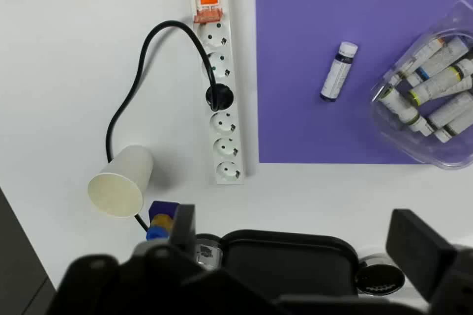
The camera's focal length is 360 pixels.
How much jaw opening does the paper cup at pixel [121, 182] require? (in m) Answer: roughly 0.074 meters
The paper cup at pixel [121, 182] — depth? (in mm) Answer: roughly 542 millimeters
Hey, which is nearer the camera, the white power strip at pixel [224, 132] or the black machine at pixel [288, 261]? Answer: the white power strip
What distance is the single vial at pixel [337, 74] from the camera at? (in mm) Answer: roughly 485 millimeters
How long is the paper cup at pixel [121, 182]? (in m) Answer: roughly 0.120 meters
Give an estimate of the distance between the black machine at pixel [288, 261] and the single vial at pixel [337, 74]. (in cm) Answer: roughly 34.5 centimeters
